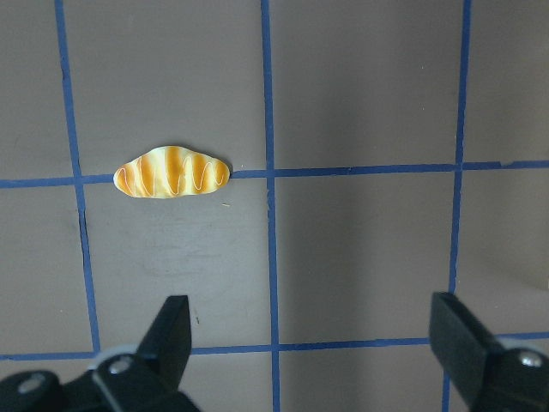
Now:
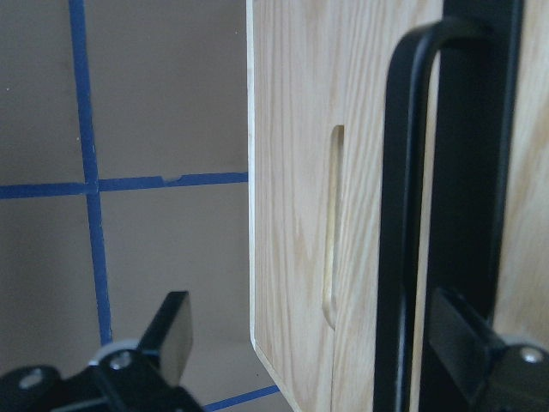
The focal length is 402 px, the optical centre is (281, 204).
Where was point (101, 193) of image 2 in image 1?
[463, 171]
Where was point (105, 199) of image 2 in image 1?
[465, 175]
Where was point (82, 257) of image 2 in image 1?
[447, 212]
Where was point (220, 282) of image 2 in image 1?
[531, 240]
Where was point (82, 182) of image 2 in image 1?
[454, 163]
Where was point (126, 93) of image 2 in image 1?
[486, 108]
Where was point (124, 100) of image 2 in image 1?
[484, 112]
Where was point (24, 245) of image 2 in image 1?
[417, 201]
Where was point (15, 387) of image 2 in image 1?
on the gripper
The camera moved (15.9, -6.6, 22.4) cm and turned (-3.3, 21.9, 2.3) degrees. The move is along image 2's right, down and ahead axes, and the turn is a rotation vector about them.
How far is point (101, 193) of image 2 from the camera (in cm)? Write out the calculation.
Same point in image 1: (463, 171)
Lens distortion: small
Corrected for the turn = (463, 171) rotated by (3.3, -21.9, -2.3) degrees = (297, 147)
Parallax in x = 297 - 101 = 196 px
Pixels from centre = 297 - 281 = 16 px
Depth = (focal length × move right - pixels from centre × move ahead) / parallax = (402 × 15.9 - 16 × 22.4) / 196 = (6391.8 - 358.4) / 196 = 6033.4 / 196 = 30.8 cm
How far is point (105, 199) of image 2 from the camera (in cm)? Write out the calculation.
Same point in image 1: (465, 175)
Lens distortion: small
Corrected for the turn = (465, 175) rotated by (3.3, -21.9, -2.3) degrees = (299, 151)
Parallax in x = 299 - 105 = 194 px
Pixels from centre = 299 - 281 = 18 px
Depth = (focal length × move right - pixels from centre × move ahead) / parallax = (402 × 15.9 - 18 × 22.4) / 194 = (6391.8 - 403.2) / 194 = 5988.6 / 194 = 30.9 cm
